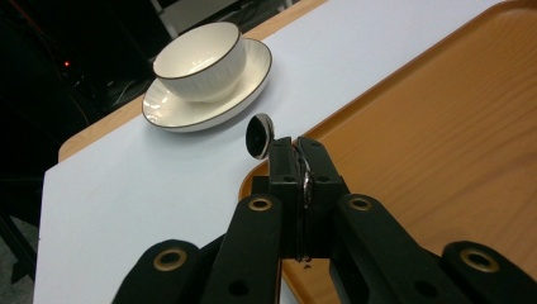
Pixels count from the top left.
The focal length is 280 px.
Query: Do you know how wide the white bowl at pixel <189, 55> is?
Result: 10.2 cm
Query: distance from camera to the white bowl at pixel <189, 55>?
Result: 36.8 cm
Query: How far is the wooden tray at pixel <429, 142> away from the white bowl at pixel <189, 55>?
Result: 30.4 cm
